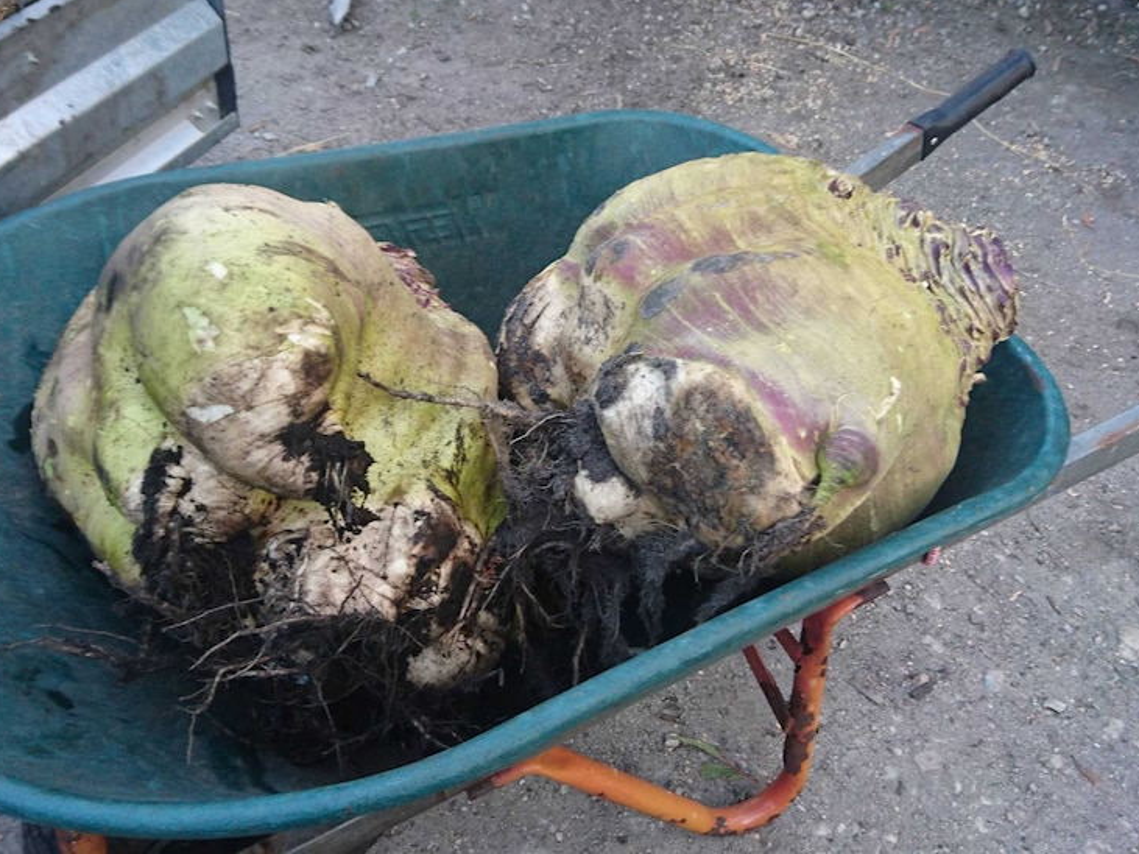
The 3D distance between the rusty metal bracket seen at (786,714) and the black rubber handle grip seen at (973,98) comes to 0.517 metres.
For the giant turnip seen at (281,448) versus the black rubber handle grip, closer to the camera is the giant turnip.
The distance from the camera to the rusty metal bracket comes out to 1.150 metres.
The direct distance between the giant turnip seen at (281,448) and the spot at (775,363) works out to 0.307 metres.
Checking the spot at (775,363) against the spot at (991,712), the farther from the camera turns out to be the spot at (991,712).
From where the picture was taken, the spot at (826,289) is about 0.938 metres away.
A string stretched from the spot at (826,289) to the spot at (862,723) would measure 0.545 metres.
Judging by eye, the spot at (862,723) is 1.338 metres from the camera.
